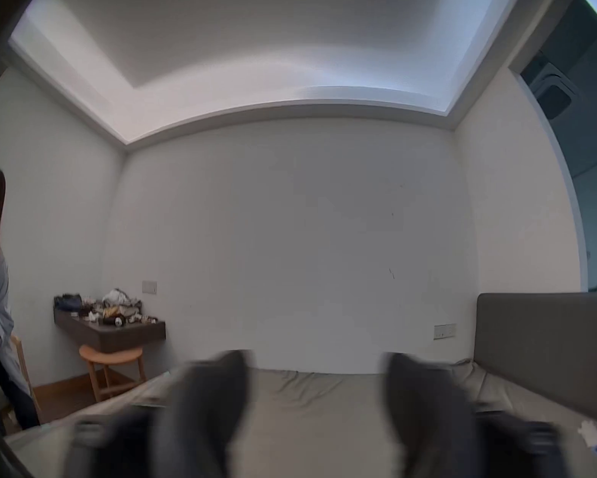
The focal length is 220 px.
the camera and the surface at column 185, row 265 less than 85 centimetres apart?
no
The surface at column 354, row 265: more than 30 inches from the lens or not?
yes
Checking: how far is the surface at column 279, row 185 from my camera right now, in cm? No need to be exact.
Estimated at 148 centimetres.
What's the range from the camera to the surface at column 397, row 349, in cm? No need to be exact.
About 114 centimetres.
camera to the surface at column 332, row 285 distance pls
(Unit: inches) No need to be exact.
I'd say 51 inches.
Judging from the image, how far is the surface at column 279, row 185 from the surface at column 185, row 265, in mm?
Around 891 millimetres.
